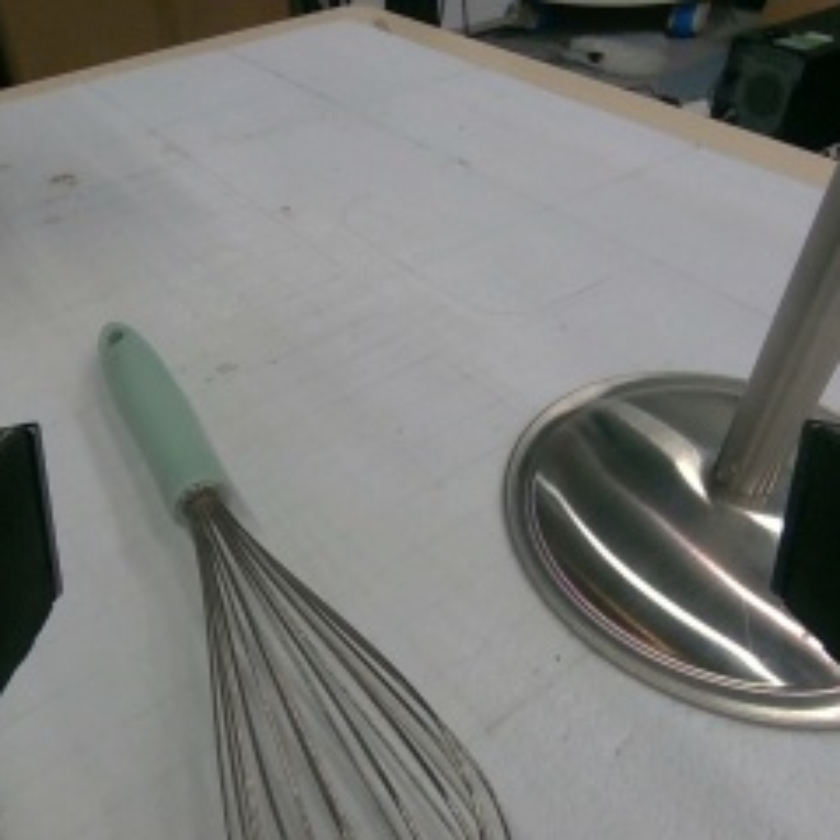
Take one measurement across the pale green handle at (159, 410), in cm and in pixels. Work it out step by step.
Real size ≈ 2.3 cm
Endpoints: (128, 426), (184, 398)
Apparent size = √((184 - 128)² + (426 - 398)²) = 63 px
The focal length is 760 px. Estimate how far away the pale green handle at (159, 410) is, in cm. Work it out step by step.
Depth = focal length · real size / apparent size = 760 · 2.3 / 63 = 27.7 cm
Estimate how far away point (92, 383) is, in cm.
32.6
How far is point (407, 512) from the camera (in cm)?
26.1
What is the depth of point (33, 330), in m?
0.359
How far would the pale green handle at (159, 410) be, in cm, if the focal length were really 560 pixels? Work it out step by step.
Depth = focal length · real size / apparent size = 560 · 2.3 / 63 = 20.4 cm
